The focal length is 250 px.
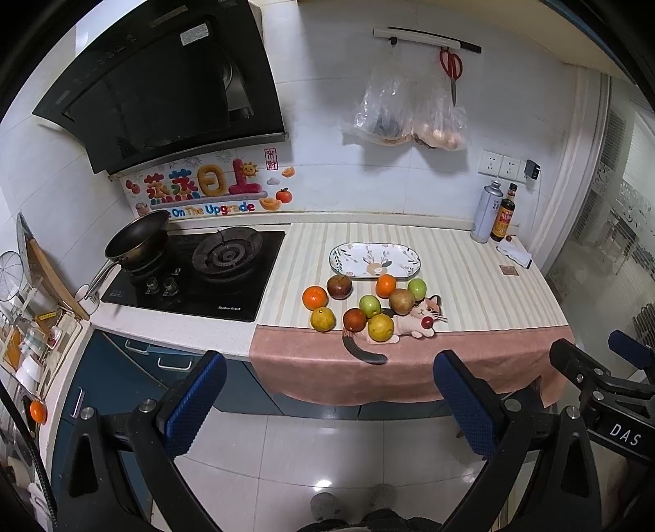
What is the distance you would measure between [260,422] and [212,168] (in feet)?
3.876

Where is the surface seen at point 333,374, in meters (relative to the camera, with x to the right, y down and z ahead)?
(0.010, 0.230, 0.569)

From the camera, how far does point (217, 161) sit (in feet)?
2.549

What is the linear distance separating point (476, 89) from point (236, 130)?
0.758 metres

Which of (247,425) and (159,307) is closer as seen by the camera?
(159,307)

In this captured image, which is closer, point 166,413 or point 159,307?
point 166,413

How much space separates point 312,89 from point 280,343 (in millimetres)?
723

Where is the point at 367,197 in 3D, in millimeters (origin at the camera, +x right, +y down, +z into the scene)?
(135, -290, 866)

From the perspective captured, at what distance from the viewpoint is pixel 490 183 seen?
74.9 cm

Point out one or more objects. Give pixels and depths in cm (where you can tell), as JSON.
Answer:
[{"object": "white patterned oval plate", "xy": [375, 260], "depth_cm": 77.0}, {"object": "yellow citrus", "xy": [380, 327], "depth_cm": 54.5}, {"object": "pan", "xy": [136, 240]}, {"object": "bottle", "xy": [502, 215], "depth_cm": 76.8}, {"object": "dark red apple", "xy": [339, 285], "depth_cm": 64.2}, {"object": "gas hob", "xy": [196, 274], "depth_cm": 75.4}]

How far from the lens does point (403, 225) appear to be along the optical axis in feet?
3.015

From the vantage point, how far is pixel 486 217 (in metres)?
0.767

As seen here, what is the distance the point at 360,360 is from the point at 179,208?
3.135ft

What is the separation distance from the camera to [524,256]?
2.484 feet

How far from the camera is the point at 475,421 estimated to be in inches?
2.68

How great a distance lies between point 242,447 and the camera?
39.06 inches

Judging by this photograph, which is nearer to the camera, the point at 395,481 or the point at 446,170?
the point at 446,170

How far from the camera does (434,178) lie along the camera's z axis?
780 millimetres
